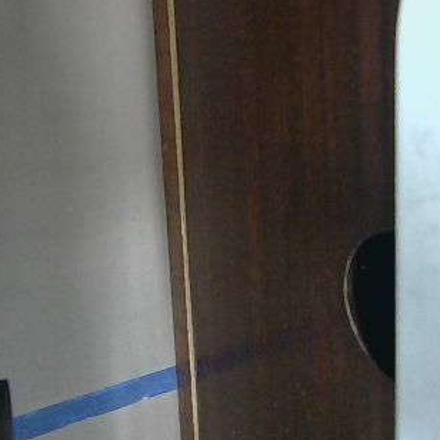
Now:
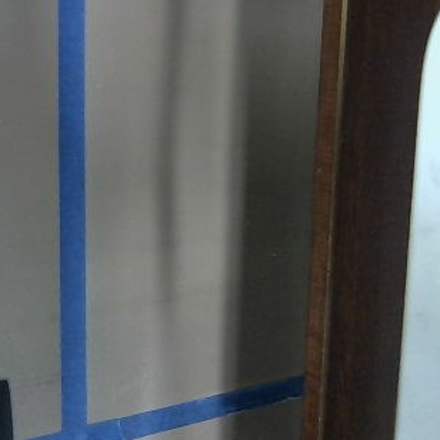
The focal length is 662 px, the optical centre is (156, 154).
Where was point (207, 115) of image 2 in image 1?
[8, 89]
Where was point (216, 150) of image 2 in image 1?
[24, 130]
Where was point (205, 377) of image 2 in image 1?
[37, 387]
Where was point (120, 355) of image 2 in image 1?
out of view
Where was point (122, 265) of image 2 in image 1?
out of view
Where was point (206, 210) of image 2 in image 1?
[18, 200]
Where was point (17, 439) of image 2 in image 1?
out of view
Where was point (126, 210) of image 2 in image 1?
out of view
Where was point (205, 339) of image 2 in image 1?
[32, 345]
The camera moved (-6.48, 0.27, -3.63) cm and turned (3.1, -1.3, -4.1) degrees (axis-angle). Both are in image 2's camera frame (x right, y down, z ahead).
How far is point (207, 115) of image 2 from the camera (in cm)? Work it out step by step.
Same point in image 1: (8, 89)
Lens distortion: small
With the camera's turn undone = (8, 89) rotated by (-3.1, 1.3, 4.1) degrees = (28, 115)
Shift in x = 28 - 207 = -179 px
Pixels from centre = 28 - 156 = -128 px
Depth = (focal length × move right - pixels from centre × move ahead) / shift = (662 × (-6.48) - (-128) × (-3.63)) / (-179) = (-4289.76 - 464.64) / (-179) = -4754.4 / (-179) = 26.6 cm
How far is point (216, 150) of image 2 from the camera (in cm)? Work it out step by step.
Same point in image 1: (24, 130)
Lens distortion: small
With the camera's turn undone = (24, 130) rotated by (-3.1, 1.3, 4.1) degrees = (40, 157)
Shift in x = 40 - 216 = -176 px
Pixels from centre = 40 - 156 = -116 px
Depth = (focal length × move right - pixels from centre × move ahead) / shift = (662 × (-6.48) - (-116) × (-3.63)) / (-176) = (-4289.76 - 421.08) / (-176) = -4710.84 / (-176) = 26.8 cm
